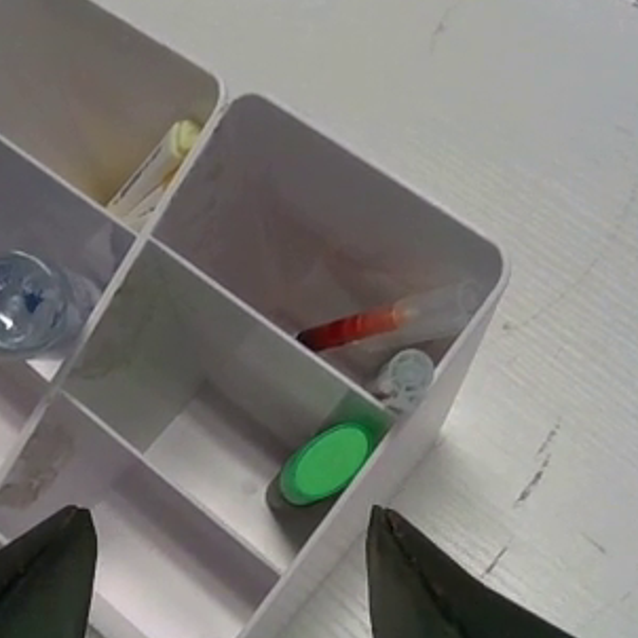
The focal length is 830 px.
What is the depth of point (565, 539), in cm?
31.8
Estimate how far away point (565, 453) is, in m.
0.33
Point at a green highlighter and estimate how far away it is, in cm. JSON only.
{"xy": [317, 472], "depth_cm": 22.8}
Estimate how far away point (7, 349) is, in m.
0.23
